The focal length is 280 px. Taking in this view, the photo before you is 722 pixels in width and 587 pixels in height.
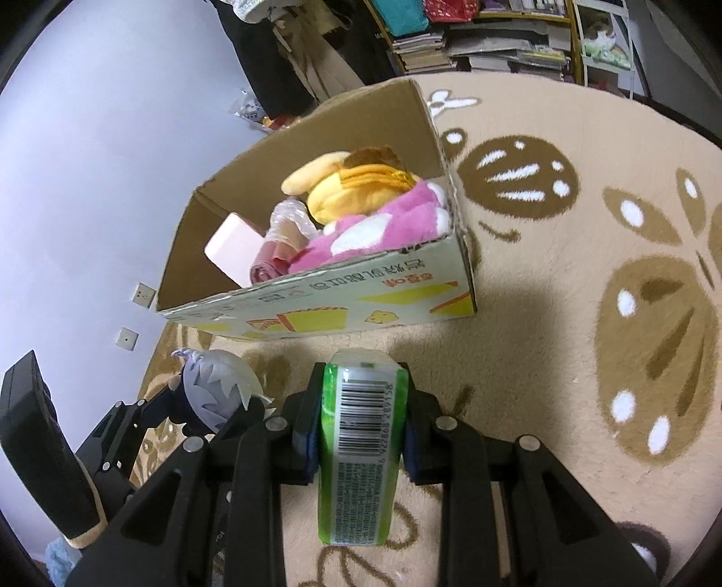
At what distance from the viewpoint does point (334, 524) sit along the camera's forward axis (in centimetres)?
7.5

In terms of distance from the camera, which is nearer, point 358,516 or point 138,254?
point 358,516

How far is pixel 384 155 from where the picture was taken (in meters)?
0.17

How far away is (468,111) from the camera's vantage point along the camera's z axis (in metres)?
0.27

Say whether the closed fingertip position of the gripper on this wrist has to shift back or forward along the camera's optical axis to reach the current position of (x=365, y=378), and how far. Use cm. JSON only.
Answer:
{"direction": "back", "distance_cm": 5.0}

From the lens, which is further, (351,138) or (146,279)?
(146,279)

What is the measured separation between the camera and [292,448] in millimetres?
71

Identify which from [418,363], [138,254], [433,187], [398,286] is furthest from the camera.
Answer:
[138,254]

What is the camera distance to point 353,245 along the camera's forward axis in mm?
164

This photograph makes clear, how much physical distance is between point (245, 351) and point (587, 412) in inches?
12.33

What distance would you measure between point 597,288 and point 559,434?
0.353 feet

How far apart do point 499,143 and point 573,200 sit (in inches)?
4.02

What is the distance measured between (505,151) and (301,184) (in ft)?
0.67

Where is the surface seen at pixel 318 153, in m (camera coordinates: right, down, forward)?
(-0.037, -0.129, 0.219)

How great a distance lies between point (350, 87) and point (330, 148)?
3.184ft

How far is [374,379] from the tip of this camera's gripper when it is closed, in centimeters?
5.2

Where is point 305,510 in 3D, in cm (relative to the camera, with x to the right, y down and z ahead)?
(-4.7, 17.9, 18.3)

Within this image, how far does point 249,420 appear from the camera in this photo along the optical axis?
0.459 feet

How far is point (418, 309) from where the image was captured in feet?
0.58

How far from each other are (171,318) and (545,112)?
45.7cm

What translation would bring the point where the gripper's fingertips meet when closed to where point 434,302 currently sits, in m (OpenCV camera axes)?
(0.044, -0.035, 0.035)

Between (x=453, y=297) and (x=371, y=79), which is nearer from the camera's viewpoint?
(x=453, y=297)

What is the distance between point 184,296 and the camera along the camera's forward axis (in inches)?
9.00

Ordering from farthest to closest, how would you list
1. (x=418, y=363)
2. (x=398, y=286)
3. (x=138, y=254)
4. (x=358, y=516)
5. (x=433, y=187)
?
1. (x=138, y=254)
2. (x=418, y=363)
3. (x=433, y=187)
4. (x=398, y=286)
5. (x=358, y=516)

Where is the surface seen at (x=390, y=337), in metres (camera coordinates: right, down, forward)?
(0.023, 0.030, 0.215)

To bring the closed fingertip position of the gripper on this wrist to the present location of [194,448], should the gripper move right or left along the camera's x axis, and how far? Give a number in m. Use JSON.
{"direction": "left", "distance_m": 0.049}

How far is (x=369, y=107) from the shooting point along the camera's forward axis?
175 millimetres
